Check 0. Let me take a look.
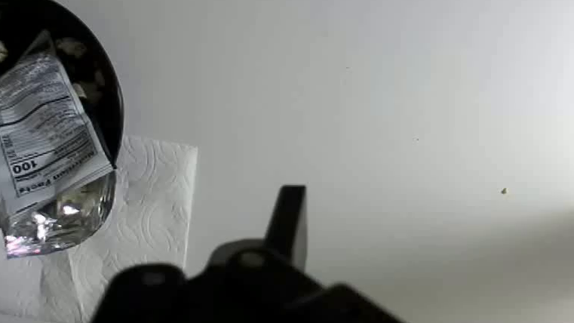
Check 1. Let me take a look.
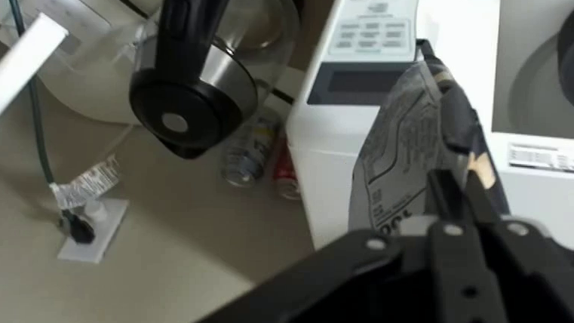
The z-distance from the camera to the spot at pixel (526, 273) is 103 millimetres.
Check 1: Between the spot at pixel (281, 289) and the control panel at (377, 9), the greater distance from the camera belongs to the control panel at (377, 9).
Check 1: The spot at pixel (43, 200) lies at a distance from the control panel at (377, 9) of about 683 millimetres.
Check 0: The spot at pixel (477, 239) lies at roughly 437 millimetres from the camera.
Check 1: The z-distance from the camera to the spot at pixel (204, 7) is 571 millimetres.
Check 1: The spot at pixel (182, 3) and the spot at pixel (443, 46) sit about 265 millimetres from each other.
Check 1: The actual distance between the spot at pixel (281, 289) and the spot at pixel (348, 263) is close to 15 millimetres.
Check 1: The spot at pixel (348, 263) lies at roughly 113 millimetres from the camera.
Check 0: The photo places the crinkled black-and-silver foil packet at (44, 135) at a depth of 438 millimetres.
